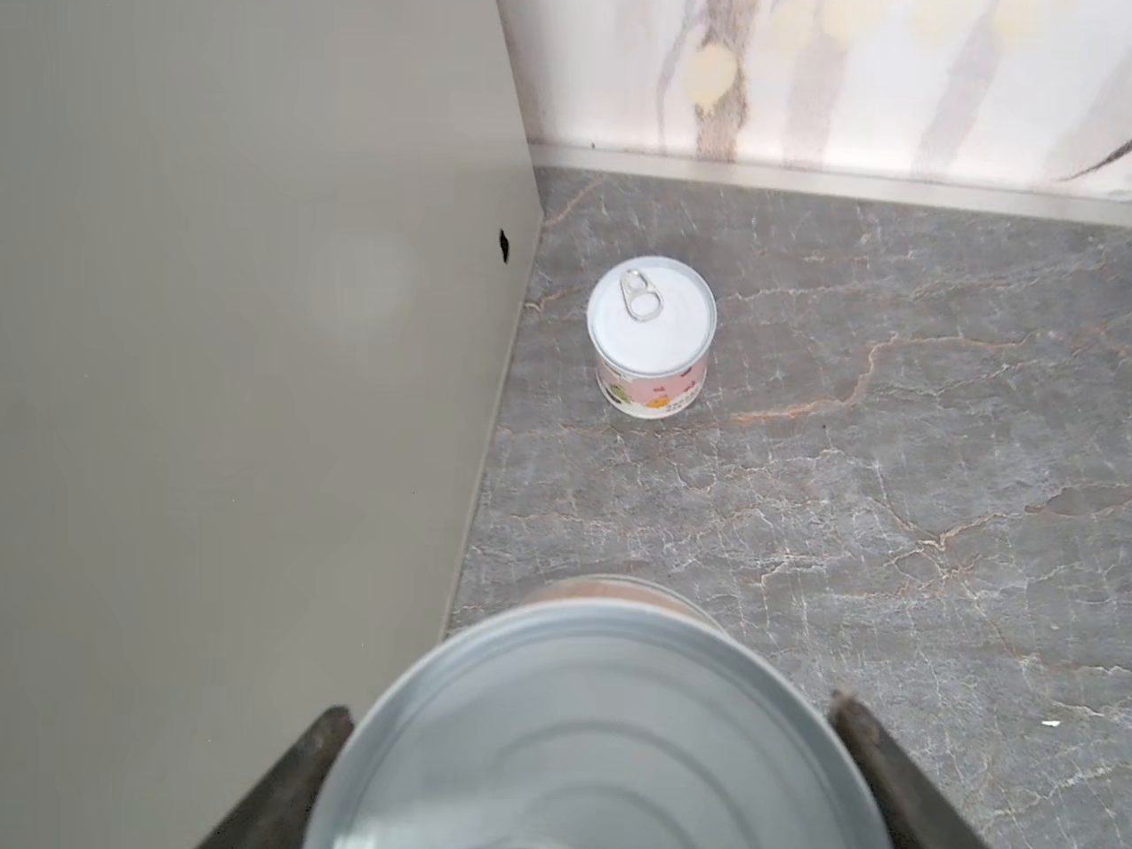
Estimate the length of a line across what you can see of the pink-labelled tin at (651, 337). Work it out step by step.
Physical size ≈ 7.2 cm
Endpoints: (594, 349), (717, 324)
Size in the image = √((717 − 594)² + (349 − 324)²) = 126 px
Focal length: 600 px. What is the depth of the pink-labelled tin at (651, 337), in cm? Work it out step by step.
Distance from the camera = focal length × physical size ÷ size in the image = 600 × 7.2 ÷ 126 = 34.3 cm
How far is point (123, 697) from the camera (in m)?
0.140
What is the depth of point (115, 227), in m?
0.124
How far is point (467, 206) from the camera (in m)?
0.312
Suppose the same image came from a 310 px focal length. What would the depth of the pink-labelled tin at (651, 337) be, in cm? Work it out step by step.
Distance from the camera = focal length × physical size ÷ size in the image = 310 × 7.2 ÷ 126 = 17.7 cm
